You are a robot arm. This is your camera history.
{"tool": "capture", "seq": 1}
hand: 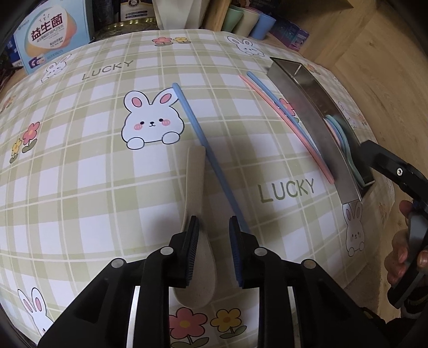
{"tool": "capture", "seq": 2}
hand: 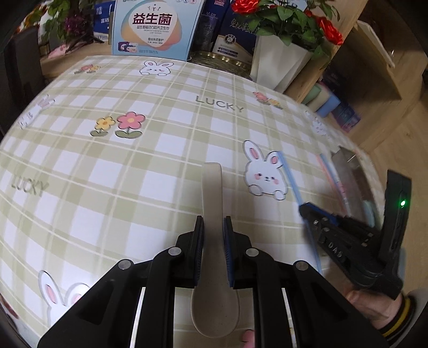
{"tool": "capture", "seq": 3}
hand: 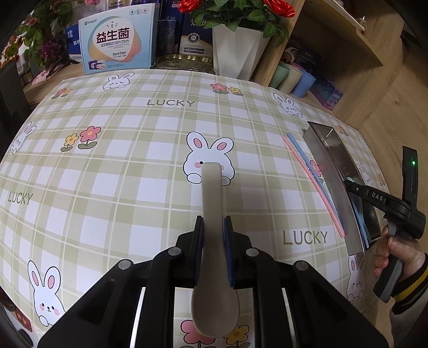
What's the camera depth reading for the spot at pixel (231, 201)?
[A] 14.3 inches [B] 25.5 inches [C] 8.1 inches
C
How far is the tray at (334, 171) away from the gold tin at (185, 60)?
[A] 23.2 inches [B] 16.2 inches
A
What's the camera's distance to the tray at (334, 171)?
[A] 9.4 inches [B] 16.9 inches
A
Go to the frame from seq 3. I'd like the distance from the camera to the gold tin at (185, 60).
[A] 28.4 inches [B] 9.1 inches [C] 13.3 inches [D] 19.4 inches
D
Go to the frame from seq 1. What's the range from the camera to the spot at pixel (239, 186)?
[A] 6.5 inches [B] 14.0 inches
A
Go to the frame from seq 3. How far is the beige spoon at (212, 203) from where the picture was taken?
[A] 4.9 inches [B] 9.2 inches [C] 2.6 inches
A
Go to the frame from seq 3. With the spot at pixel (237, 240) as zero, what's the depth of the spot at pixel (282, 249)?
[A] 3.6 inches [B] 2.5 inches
A
